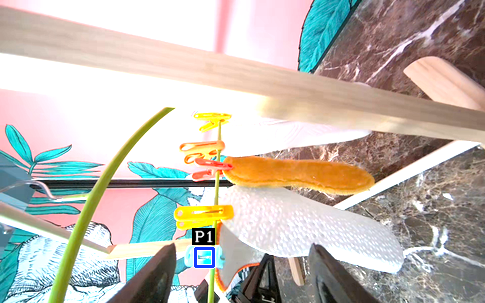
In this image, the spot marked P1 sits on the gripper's left.
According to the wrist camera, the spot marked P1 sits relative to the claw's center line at 6.2 cm down.
